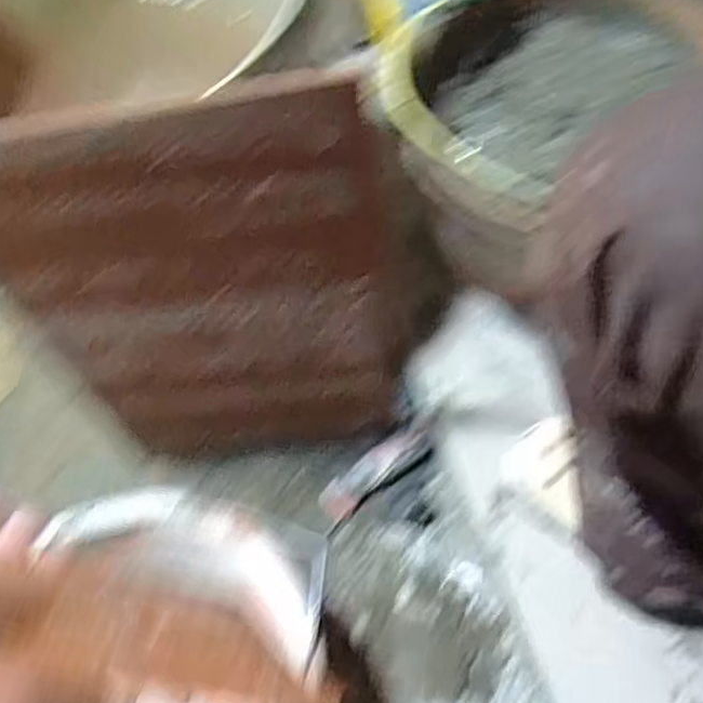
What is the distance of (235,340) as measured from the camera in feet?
1.630

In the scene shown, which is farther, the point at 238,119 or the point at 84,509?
the point at 84,509

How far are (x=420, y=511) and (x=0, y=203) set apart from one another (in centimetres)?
44.3

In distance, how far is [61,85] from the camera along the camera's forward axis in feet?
1.995

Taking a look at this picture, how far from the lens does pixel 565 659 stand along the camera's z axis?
58.8cm

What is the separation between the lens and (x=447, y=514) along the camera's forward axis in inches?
24.99

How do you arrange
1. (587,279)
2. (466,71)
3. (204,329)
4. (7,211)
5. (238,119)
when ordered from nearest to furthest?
(587,279) → (238,119) → (7,211) → (204,329) → (466,71)

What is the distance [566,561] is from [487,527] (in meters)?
0.069

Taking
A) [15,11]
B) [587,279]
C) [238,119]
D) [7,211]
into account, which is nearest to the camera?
[587,279]

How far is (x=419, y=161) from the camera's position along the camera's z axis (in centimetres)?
46.5

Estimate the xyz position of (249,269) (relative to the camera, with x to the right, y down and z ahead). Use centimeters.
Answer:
(-6.5, -5.2, 42.8)

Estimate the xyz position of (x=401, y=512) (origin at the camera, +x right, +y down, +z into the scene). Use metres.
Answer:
(0.046, 0.148, 0.637)

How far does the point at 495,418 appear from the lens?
641 millimetres

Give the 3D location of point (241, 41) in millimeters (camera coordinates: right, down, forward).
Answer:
(-97, -274, 596)

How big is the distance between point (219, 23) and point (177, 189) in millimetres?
301

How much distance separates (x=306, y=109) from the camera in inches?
12.44

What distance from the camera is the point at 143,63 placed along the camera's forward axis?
2.007 feet

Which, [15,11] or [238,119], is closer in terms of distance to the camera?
[238,119]

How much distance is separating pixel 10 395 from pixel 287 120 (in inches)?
19.49

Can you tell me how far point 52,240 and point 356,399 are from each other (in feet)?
0.983

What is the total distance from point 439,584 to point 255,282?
33.9cm

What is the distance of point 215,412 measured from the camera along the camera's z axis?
23.16 inches

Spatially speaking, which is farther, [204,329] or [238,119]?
[204,329]
